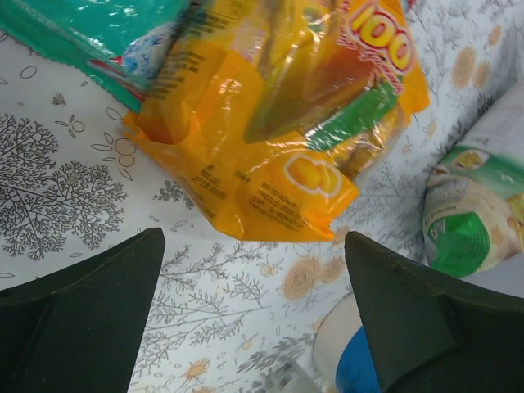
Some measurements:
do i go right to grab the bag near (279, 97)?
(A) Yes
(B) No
(A) Yes
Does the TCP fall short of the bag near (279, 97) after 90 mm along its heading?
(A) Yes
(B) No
(B) No
